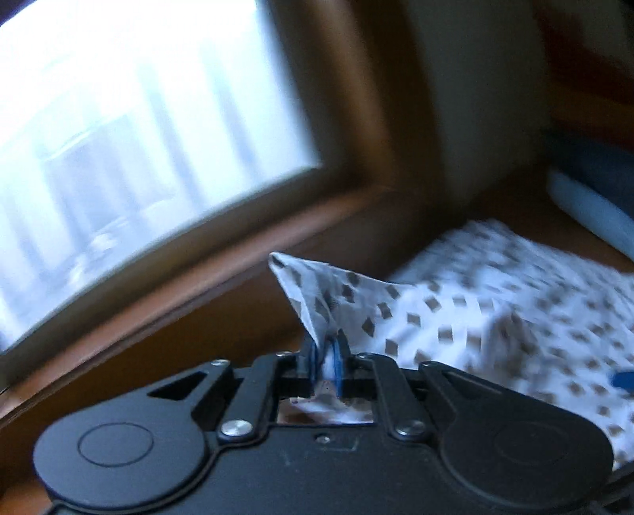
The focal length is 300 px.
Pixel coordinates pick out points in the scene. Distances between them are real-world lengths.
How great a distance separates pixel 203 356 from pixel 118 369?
0.118 m

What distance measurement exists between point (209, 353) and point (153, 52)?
0.453 meters

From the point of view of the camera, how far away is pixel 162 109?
0.349 metres

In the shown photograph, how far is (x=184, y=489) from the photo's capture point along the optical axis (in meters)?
0.037

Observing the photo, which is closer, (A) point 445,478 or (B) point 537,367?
(A) point 445,478

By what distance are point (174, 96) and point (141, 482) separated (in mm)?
473

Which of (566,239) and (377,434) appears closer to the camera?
(377,434)

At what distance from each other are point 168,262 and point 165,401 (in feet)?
1.235

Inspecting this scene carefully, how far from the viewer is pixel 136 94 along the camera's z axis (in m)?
0.317

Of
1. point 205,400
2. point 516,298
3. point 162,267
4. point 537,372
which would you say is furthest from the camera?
point 162,267

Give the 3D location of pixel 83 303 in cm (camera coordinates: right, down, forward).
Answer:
(-35.4, 5.4, 32.5)

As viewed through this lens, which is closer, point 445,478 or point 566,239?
point 445,478

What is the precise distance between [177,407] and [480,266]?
352 mm

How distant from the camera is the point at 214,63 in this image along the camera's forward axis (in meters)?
0.353

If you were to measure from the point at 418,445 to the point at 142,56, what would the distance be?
1.707 ft

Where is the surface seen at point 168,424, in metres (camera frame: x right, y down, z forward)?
(-0.036, 0.037, 0.054)

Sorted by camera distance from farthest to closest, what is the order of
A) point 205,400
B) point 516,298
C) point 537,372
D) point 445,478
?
point 516,298, point 537,372, point 205,400, point 445,478

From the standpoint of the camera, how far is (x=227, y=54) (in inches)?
13.94

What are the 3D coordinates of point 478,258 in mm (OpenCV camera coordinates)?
(197, -10, 340)

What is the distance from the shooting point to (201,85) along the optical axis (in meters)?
0.360

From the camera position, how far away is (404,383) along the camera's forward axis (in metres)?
0.079

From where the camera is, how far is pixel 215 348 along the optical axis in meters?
0.351

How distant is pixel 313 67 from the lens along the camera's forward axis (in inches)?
14.98
